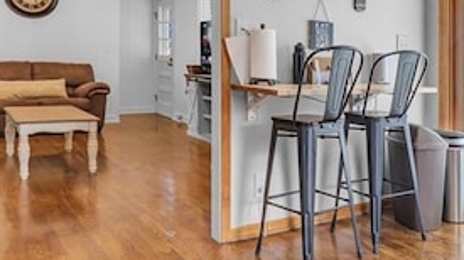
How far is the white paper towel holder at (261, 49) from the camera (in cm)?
311.9
